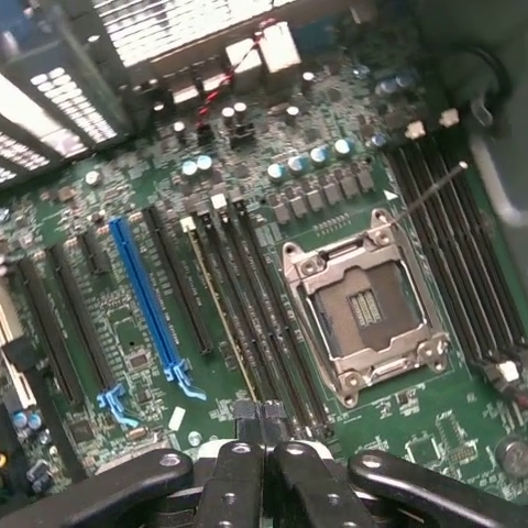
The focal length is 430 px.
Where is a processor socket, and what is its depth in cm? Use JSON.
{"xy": [360, 292], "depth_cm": 25.2}
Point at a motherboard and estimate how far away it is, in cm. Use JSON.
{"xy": [243, 253], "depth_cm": 25.0}
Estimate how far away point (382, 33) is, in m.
0.254
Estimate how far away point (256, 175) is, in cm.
25.5
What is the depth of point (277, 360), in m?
0.249
